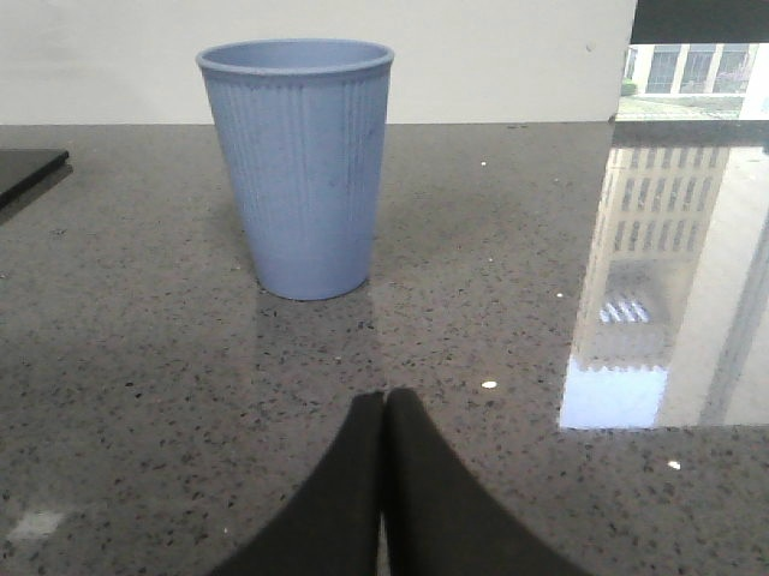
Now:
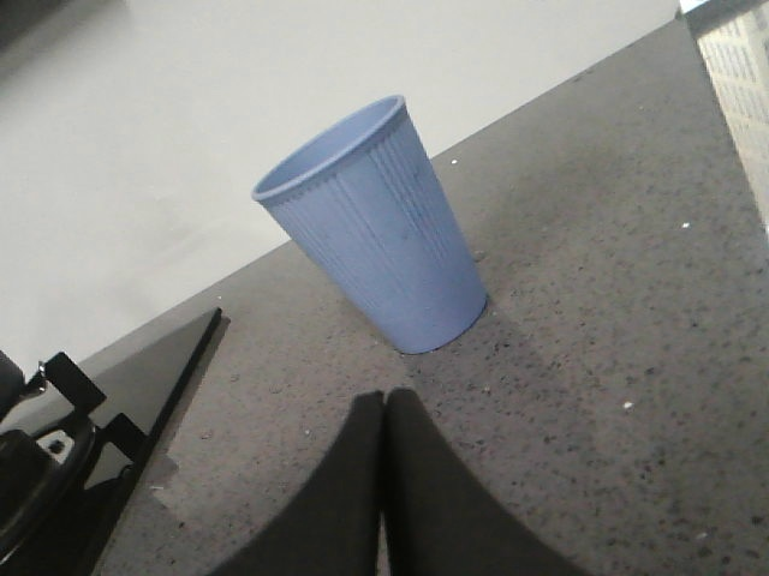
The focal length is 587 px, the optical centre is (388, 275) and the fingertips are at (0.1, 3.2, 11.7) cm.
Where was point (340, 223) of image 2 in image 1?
[279, 136]
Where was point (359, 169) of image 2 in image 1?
[326, 96]
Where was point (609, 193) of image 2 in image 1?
[506, 238]
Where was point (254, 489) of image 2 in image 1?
[43, 352]
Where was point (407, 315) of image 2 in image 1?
[293, 257]
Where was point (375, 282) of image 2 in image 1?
[280, 210]
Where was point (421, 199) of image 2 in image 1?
[363, 157]
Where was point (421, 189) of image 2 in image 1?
[368, 146]
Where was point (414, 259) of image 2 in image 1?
[330, 208]
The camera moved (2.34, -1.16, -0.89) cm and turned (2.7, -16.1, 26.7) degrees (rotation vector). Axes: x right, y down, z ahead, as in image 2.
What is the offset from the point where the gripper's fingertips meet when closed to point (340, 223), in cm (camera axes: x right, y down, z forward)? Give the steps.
Same point in image 1: (279, 136)
Lens distortion: small
Corrected for the turn = (279, 136) rotated by (-2.7, 16.1, -26.7) degrees = (397, 192)
Disparity in x = 397 - 340 = 57 px
Pixels from centre = 397 - 388 = 9 px
Depth = (focal length * move right - pixels from centre * move ahead) / disparity = (587 * 2.34 - 9 * (-0.89)) / 57 = (1373.58 - (-8.01)) / 57 = 1381.59 / 57 = 24.2 cm
Right of the camera = (x - centre x) * depth / focal length = (340 - 388) * 24.2 / 587 = -2.0 cm
Down from the camera = (y - centre y) * depth / focal length = (223 - 275) * 24.2 / 587 = -2.1 cm
Offset = (right, down, depth) - fingertips = (-2.0, -2.1, 24.2) - (0.1, 3.2, 11.7) = (-2.1, -5.3, 12.5) cm
Would closing now pinch that exact spot? no
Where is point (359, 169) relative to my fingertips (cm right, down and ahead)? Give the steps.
Same point in image 1: (326, 96)
Lens distortion: small
Corrected for the turn = (326, 96) rotated by (-2.7, 16.1, -26.7) degrees = (419, 135)
Disparity in x = 419 - 359 = 60 px
Pixels from centre = 419 - 388 = 31 px
Depth = (focal length * move right - pixels from centre * move ahead) / disparity = (587 * 2.34 - 31 * (-0.89)) / 60 = (1373.58 - (-27.59)) / 60 = 1401.17 / 60 = 23.4 cm
Right of the camera = (x - centre x) * depth / focal length = (359 - 388) * 23.4 / 587 = -1.2 cm
Down from the camera = (y - centre y) * depth / focal length = (169 - 275) * 23.4 / 587 = -4.2 cm
Offset = (right, down, depth) - fingertips = (-1.2, -4.2, 23.4) - (0.1, 3.2, 11.7) = (-1.3, -7.4, 11.7) cm
Would closing now pinch that exact spot? no
